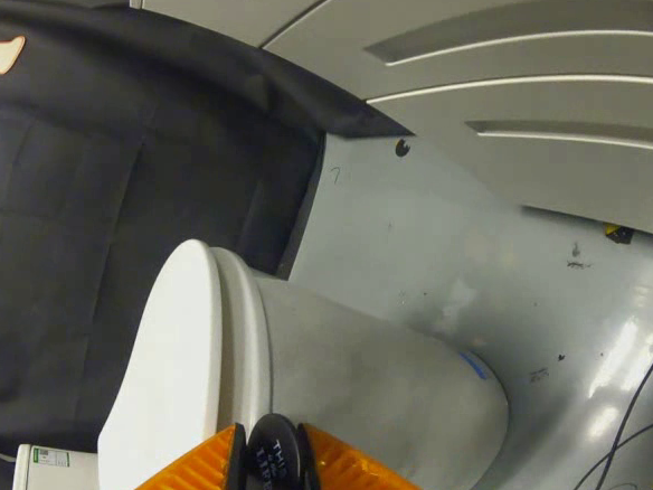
The spot at pixel (378, 297) closer than 40 cm to the lens? (yes/no)
no
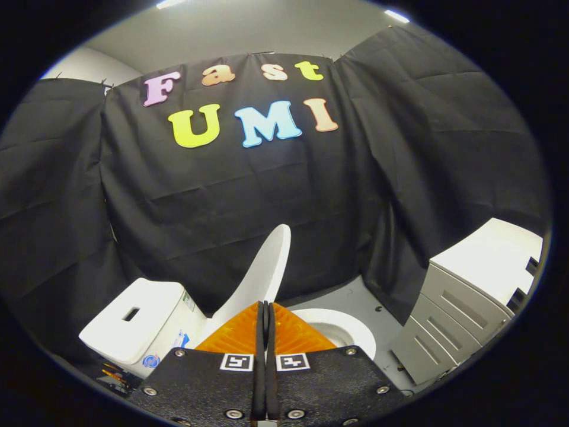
The spot at pixel (275, 107) closer than 80 cm to the lens? (yes/no)
no
